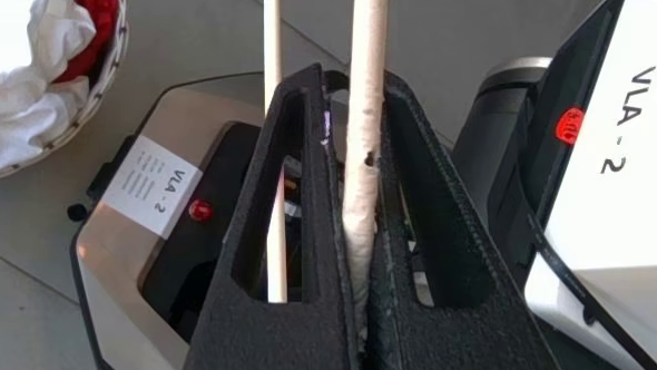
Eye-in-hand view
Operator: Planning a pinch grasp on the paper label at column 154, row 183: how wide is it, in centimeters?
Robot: 9.8 centimeters
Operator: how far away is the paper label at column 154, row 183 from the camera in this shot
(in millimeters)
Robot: 930 millimeters
